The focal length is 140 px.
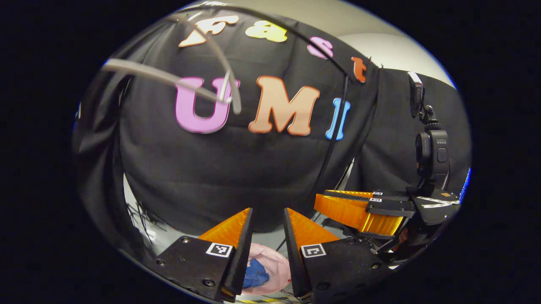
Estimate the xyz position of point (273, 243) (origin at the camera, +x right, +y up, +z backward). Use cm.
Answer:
(2.6, -85.6, -90.2)

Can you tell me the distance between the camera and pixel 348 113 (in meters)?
0.708

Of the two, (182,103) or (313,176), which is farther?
(313,176)

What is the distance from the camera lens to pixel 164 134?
0.471 metres

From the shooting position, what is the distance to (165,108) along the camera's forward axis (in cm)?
42.7

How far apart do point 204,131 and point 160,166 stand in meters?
0.325

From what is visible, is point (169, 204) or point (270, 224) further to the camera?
point (270, 224)

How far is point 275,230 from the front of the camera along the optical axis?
103.2 cm

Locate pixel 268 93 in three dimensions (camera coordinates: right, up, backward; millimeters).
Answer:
(-10, 299, -538)

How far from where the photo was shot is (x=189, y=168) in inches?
22.30

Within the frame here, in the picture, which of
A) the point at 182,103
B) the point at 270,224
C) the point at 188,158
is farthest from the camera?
the point at 270,224

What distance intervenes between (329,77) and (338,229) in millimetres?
1478

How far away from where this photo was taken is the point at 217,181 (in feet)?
2.085

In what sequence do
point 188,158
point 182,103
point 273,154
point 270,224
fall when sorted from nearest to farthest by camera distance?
point 182,103, point 188,158, point 273,154, point 270,224

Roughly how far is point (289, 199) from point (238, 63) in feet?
2.952

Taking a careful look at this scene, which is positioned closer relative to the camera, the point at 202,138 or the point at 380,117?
the point at 202,138

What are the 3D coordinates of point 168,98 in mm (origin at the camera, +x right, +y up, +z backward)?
(-444, 276, -413)

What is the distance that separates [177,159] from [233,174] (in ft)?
0.974

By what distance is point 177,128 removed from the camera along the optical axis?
1.590ft

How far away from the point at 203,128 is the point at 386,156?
1126mm

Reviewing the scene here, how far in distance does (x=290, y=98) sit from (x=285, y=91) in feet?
0.162

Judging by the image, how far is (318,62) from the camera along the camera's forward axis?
53.4 centimetres

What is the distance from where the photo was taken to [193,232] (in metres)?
0.774
